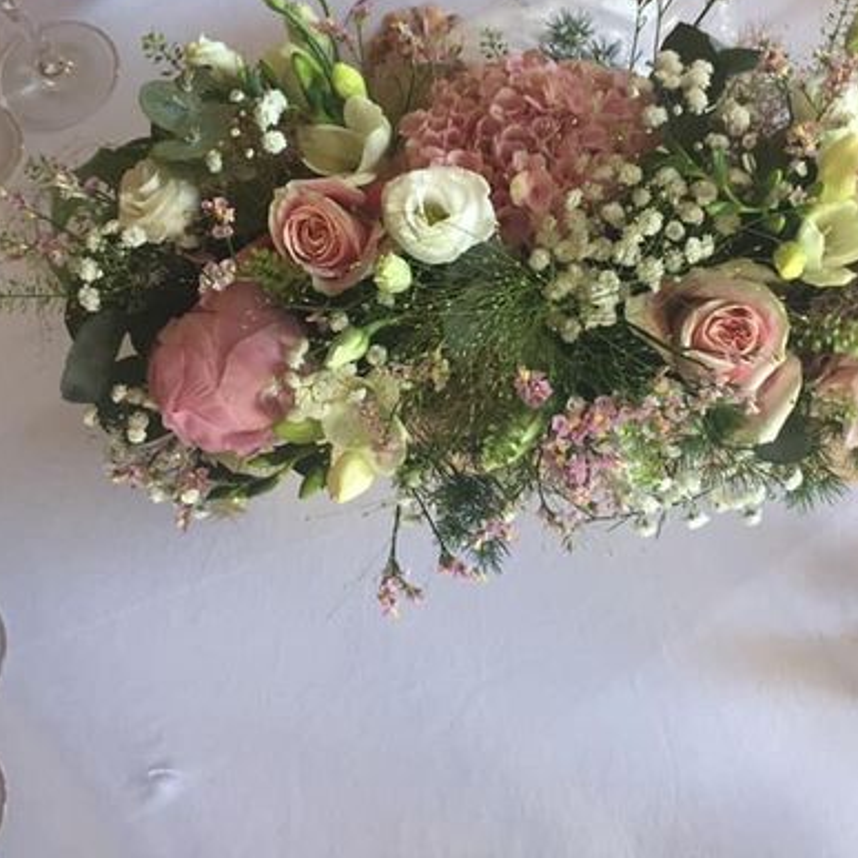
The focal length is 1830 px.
the pink hydrangea depth value: 88.6 cm
depth reading for the table centerpiece arrangement: 87.4 cm
the spot at pixel [242, 311] z-depth: 88.2 cm
camera depth of the spot at pixel [12, 575]: 106.2 cm
estimated depth of the spot at pixel [451, 648]: 104.8 cm
